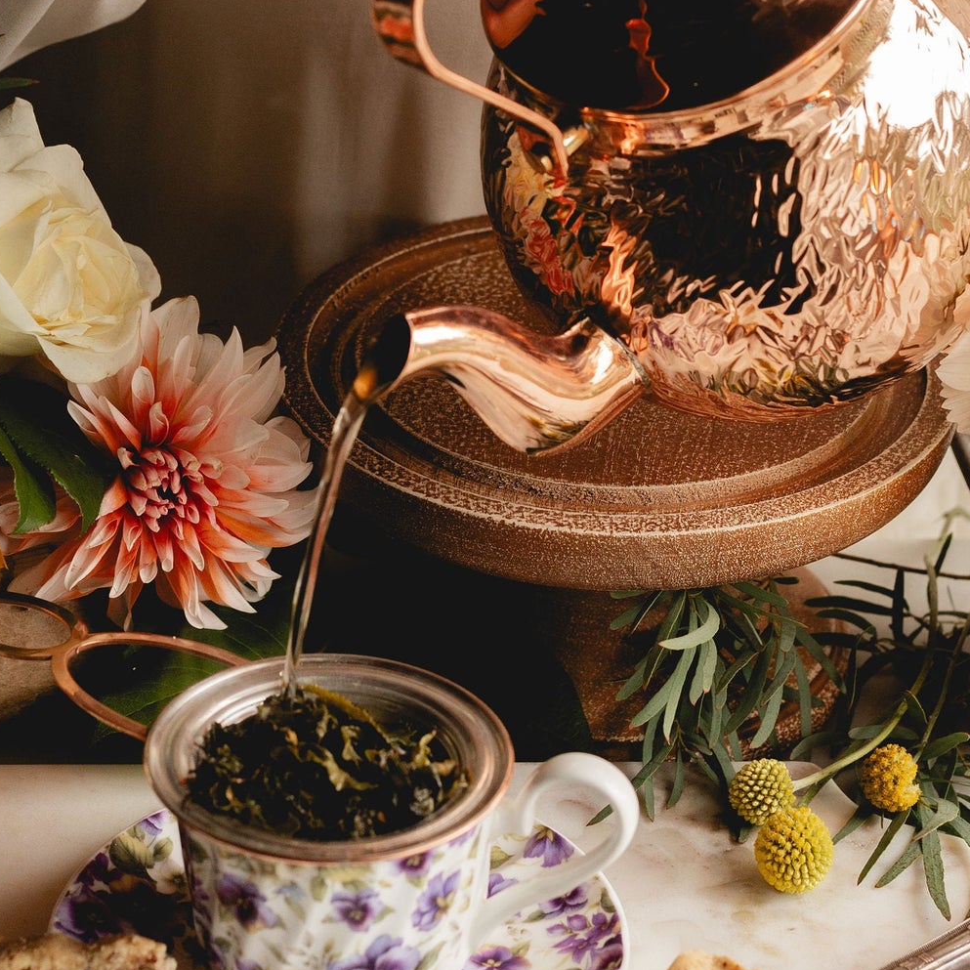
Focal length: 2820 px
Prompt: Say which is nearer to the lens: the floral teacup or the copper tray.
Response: The floral teacup, I think.

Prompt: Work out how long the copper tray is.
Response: About 18.4 cm, I think.

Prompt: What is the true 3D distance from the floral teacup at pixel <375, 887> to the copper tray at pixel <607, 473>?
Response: I'd say 18.3 cm.

